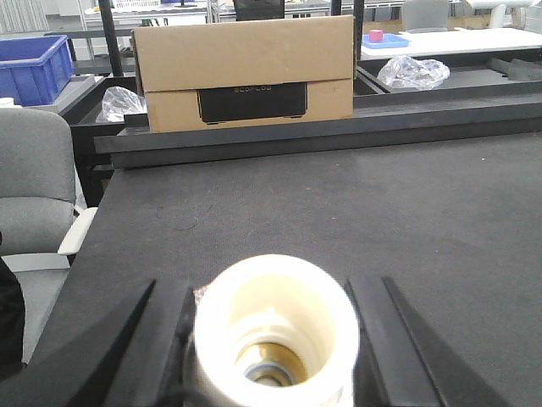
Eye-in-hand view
Question: Measure the cardboard box @ (x=245, y=73) for me, longest side. I need it in cm. Roughly is fine. Number only.
Answer: 47

Question: Set the gripper width for the cardboard box @ (x=245, y=73): how wide is it (cm)? Roughly is fine. Number only.
Answer: 22

Question: depth from camera for the valve @ (x=276, y=330)
I need it in cm. Roughly is fine. Number only.
Answer: 11

